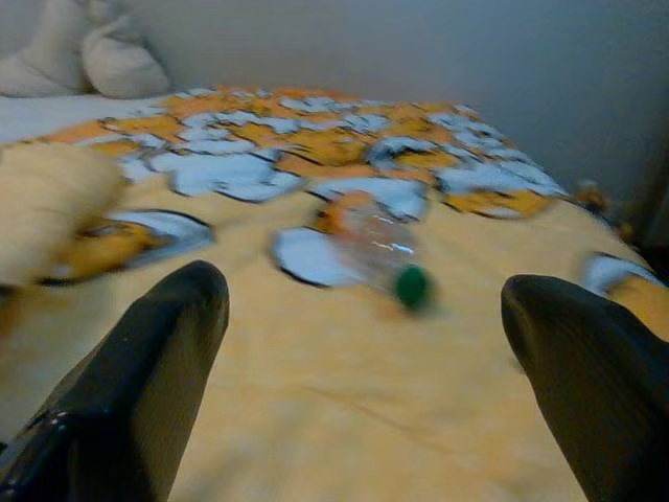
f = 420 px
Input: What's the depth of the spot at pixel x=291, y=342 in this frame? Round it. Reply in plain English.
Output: Seen from the camera, the spot at pixel x=291, y=342 lies at a depth of 11 inches.
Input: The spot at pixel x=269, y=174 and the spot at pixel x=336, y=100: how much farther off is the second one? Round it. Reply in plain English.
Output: Compared with the spot at pixel x=269, y=174, the spot at pixel x=336, y=100 is farther from the lens by 23 inches.
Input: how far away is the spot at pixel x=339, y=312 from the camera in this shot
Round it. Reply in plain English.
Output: The photo places the spot at pixel x=339, y=312 at a depth of 12 inches.
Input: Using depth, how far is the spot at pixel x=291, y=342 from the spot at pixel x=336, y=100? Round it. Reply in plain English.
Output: A straight line from the spot at pixel x=291, y=342 to the spot at pixel x=336, y=100 would be 38 inches long.
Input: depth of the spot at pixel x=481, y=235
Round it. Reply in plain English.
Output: The spot at pixel x=481, y=235 appears at a camera distance of 17 inches.
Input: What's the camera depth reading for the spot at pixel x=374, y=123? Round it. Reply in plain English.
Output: The spot at pixel x=374, y=123 is at a depth of 36 inches.
